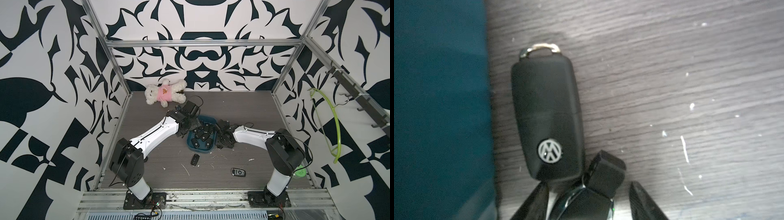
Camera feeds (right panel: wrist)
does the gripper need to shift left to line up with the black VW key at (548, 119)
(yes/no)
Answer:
Yes.
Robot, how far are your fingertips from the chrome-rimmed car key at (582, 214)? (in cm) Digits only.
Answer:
1.7
